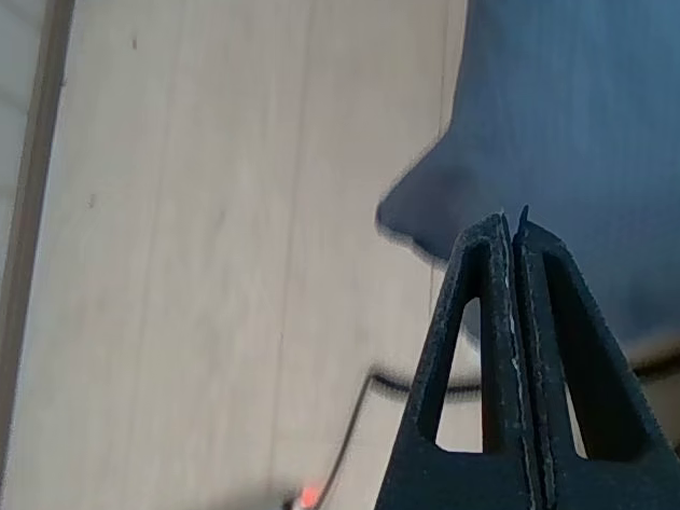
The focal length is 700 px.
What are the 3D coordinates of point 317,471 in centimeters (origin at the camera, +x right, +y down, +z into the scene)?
(-2.7, 28.4, 92.9)

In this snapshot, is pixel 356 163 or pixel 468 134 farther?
pixel 356 163

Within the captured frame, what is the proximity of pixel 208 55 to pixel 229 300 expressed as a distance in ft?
1.17

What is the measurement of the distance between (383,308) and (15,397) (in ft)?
1.69

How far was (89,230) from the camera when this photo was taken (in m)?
1.04

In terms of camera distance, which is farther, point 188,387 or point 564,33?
point 188,387

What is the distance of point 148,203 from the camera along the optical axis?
1.03 m

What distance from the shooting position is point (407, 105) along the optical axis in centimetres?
101.3

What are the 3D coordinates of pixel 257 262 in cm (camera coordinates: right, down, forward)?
(-11.2, 1.1, 101.9)

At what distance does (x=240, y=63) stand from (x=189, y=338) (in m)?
0.40

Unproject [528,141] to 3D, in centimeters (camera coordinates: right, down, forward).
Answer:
(10.5, -6.3, 37.9)

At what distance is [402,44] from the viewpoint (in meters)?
1.03

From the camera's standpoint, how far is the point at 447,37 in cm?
101.4

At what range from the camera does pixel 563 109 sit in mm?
366

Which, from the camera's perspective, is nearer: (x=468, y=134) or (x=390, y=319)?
(x=468, y=134)

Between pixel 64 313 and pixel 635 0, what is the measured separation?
2.906 ft

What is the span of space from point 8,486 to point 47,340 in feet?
0.65

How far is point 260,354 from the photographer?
98.3 centimetres

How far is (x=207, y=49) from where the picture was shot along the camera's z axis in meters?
1.06

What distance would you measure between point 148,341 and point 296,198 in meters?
0.28

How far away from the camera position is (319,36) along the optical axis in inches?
41.87
